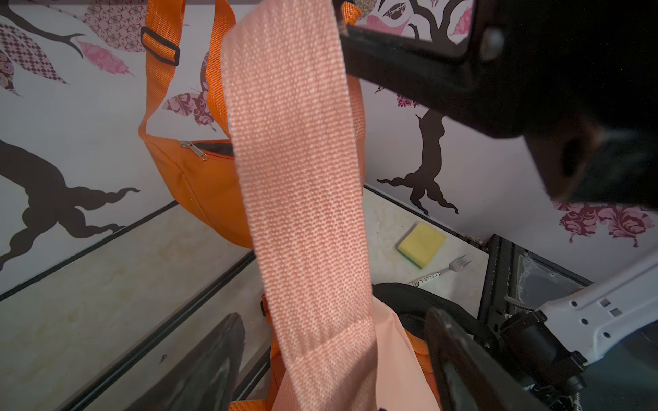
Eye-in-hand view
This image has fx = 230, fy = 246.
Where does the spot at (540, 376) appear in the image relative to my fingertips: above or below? below
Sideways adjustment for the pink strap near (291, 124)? left: 0.4 inches
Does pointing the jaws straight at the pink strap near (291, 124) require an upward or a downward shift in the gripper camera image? up
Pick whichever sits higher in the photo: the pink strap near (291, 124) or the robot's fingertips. the pink strap near (291, 124)
